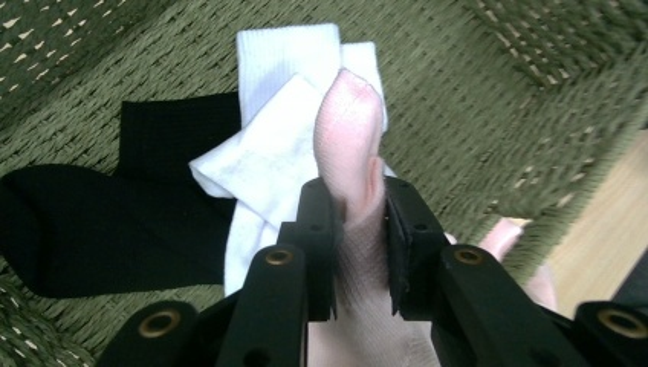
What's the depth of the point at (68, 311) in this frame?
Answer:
20.1 cm.
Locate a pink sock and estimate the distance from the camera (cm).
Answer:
(347, 138), 9.3 cm
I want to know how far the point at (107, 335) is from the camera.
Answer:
20.5 cm.
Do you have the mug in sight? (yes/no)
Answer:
No.
